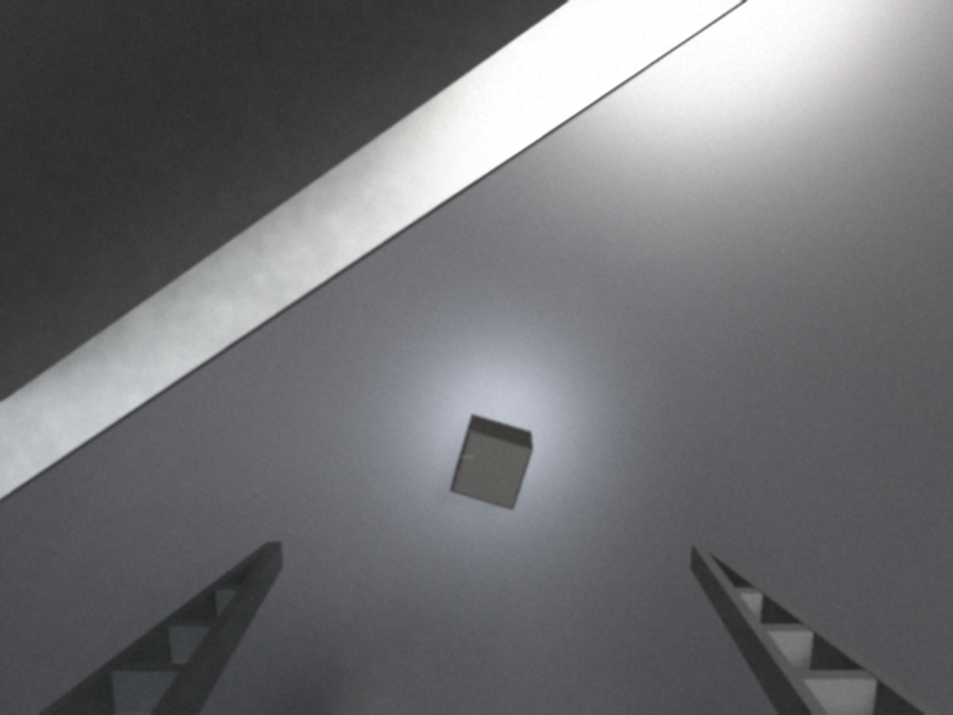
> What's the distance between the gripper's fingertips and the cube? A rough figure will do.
About 14 cm
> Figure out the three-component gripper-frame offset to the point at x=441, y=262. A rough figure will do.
Left: 2 cm; up: 5 cm; forward: 17 cm
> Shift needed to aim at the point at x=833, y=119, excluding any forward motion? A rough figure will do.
Right: 13 cm; up: 10 cm
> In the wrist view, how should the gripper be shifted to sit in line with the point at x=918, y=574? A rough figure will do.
Right: 19 cm; down: 8 cm
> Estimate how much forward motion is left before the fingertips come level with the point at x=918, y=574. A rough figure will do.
About 16 cm
